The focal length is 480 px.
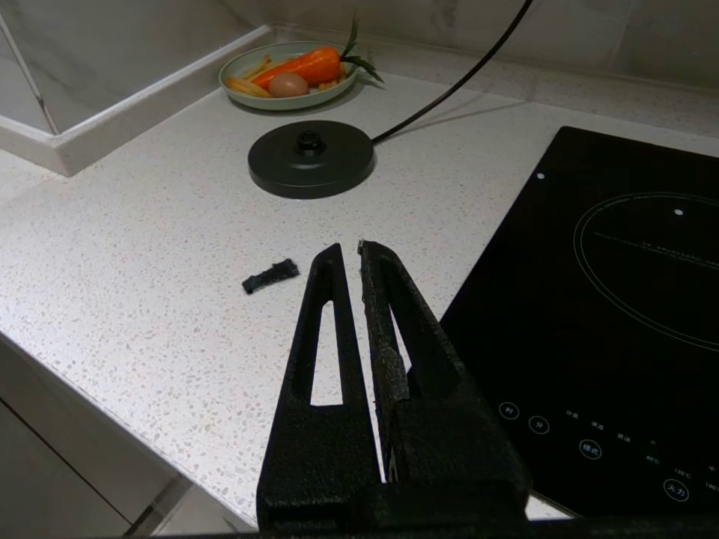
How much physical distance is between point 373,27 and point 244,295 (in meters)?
0.487

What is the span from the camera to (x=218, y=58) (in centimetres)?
68.0

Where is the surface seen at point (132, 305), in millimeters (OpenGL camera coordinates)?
(-195, -31, -399)

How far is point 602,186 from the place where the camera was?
496 millimetres

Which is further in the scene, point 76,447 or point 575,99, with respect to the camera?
point 76,447

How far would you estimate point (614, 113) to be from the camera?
0.592 metres

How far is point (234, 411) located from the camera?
0.329 metres

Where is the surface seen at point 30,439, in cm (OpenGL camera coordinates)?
(-48.3, -25.1, -66.2)

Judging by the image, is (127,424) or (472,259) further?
(472,259)

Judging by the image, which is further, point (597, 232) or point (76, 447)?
point (76, 447)

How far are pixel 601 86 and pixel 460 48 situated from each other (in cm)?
18.1

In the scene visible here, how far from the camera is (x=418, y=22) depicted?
26.10 inches

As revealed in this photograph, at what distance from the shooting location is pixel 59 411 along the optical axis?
0.678 meters

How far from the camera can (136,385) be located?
0.344m

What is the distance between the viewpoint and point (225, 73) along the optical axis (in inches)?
26.67

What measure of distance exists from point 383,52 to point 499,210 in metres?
0.353

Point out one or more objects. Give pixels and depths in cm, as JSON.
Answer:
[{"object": "cooktop", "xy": [647, 299], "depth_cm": 39.1}]

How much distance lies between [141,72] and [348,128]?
279 mm
